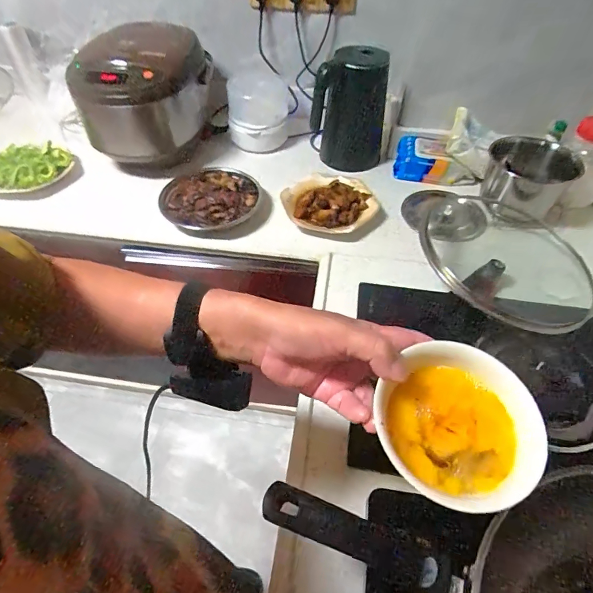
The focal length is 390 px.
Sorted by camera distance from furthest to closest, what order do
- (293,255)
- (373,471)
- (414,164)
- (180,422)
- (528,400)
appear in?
1. (180,422)
2. (414,164)
3. (293,255)
4. (373,471)
5. (528,400)

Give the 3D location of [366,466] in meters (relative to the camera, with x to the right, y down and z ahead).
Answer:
(0.093, 0.226, 0.524)

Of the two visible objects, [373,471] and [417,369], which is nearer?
[417,369]

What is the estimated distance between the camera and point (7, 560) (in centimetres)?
17.2

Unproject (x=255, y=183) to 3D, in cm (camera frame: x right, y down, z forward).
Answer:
(-9.4, -25.7, 89.2)

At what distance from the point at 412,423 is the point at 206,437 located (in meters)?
1.162

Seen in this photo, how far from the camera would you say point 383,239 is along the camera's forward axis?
2.684 ft

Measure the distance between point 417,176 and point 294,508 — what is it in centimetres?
86.4

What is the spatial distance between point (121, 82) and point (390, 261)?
66.6 centimetres

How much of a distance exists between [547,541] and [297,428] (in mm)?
305

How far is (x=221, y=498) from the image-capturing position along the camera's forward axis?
3.825 ft

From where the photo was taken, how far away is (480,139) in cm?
94.5

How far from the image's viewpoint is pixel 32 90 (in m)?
1.193

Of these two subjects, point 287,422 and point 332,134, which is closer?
point 332,134

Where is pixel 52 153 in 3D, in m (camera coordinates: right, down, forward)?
(-0.590, -0.345, 0.952)

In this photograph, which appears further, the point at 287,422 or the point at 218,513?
the point at 287,422

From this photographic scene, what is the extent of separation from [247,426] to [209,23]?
4.078ft

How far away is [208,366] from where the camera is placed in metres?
0.338

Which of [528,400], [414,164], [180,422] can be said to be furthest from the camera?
[180,422]

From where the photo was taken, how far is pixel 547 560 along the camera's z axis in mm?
403

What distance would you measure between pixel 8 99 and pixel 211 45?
684mm

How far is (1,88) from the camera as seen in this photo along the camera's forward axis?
124.5 cm

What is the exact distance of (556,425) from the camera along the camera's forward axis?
0.564 meters
